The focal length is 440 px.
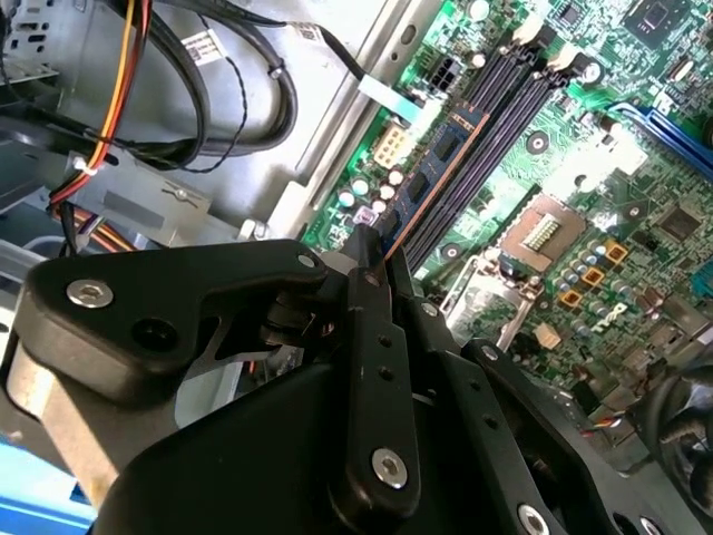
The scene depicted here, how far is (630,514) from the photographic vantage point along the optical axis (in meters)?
0.08

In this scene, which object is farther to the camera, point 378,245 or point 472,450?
point 378,245

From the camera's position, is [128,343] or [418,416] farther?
[418,416]

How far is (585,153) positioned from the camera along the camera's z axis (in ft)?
0.77

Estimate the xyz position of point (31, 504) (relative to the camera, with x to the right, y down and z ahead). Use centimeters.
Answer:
(-9.1, 6.7, 12.3)

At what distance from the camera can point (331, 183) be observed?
0.24 metres

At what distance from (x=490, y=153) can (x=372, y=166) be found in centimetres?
6.1

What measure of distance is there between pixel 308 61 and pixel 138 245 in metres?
0.14

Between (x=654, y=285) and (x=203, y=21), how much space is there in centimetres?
29.7

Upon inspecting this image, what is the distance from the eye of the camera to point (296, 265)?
0.11 meters

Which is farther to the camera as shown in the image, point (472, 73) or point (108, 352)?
point (472, 73)

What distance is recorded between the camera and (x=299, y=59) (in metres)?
0.22

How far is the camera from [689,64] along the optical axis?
0.696 ft

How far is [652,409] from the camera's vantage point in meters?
0.25

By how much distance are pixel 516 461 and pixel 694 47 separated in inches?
9.28

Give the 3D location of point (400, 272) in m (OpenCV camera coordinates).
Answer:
(0.014, 0.002, 0.139)

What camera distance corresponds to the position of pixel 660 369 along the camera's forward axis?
28.4 centimetres

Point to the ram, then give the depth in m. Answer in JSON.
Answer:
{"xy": [429, 184], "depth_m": 0.143}
